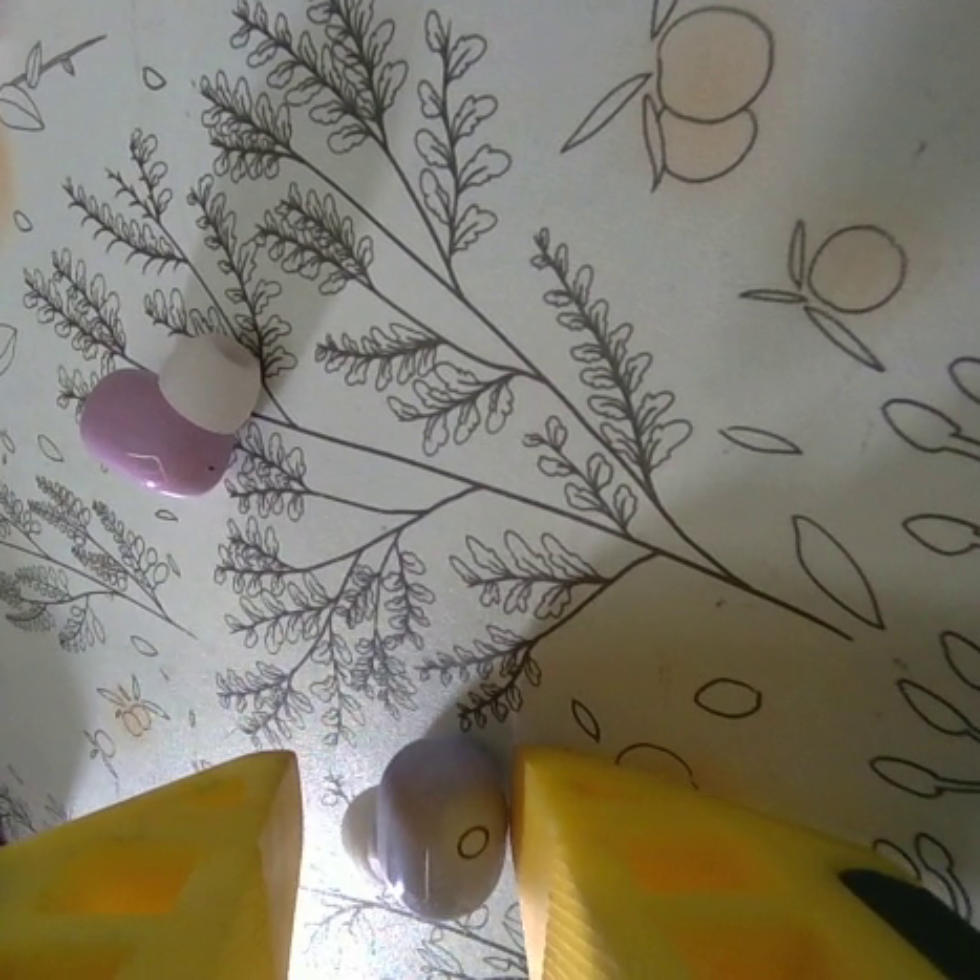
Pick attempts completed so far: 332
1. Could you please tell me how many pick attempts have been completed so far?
332 pick attempts
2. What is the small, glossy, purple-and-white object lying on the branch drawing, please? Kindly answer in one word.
Earbud
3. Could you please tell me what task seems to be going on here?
The gripper seems to be picking up a small earbud from a patterned surface.
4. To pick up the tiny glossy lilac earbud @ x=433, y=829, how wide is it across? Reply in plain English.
The tiny glossy lilac earbud @ x=433, y=829 has a width of 1.7 cm.
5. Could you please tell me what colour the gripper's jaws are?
The gripper's jaws are yellow.
